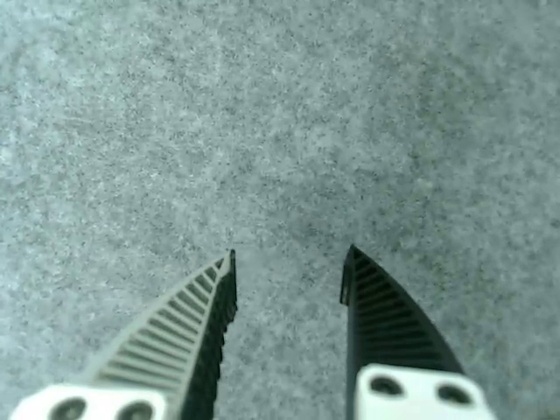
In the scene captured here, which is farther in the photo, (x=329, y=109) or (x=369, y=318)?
(x=329, y=109)

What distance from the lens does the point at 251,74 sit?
0.175 metres

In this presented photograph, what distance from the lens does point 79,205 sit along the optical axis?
172 mm

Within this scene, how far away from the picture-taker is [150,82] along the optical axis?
170 mm

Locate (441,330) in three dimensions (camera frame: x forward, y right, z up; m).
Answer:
(0.193, 0.079, -0.058)

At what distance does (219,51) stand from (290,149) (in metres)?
0.052

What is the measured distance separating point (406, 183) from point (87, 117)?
5.69 inches

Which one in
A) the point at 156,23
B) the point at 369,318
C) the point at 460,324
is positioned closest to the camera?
the point at 369,318

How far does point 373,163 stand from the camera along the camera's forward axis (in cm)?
18.2

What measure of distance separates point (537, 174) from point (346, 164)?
3.75 inches

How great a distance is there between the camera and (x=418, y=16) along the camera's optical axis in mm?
180

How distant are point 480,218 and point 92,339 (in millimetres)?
189

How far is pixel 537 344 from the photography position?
0.198 m

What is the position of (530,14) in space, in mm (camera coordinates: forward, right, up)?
(184, 118, 92)

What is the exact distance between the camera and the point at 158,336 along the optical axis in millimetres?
91

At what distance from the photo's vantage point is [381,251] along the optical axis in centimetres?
18.6

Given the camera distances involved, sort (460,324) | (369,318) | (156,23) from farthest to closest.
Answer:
(460,324)
(156,23)
(369,318)

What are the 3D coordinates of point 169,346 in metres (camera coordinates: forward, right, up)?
(0.088, -0.024, -0.030)

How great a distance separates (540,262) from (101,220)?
0.209 meters

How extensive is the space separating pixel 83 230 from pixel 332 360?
12.8cm

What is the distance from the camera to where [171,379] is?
0.080m

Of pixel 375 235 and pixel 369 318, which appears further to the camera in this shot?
pixel 375 235
